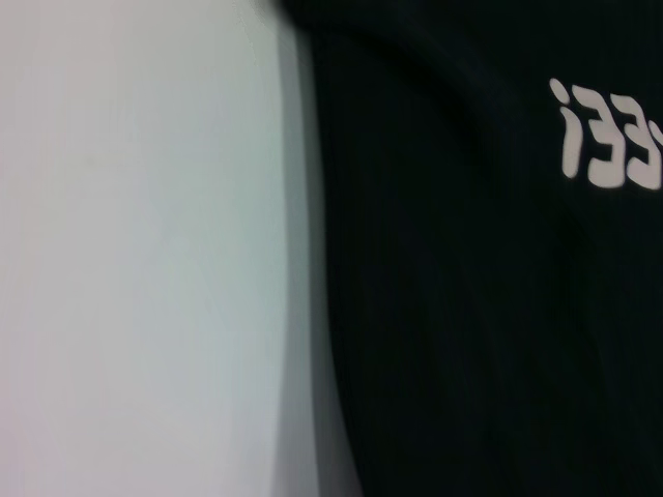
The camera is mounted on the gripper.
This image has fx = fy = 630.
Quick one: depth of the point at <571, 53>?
~32.4 centimeters
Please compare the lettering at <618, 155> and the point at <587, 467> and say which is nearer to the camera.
The point at <587, 467>
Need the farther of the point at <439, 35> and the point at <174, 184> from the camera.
The point at <439, 35>
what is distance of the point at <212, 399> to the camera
~17.1 centimeters
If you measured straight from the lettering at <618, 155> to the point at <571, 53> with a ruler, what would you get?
~5.8 centimeters
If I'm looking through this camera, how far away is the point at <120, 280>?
~16.4 centimeters
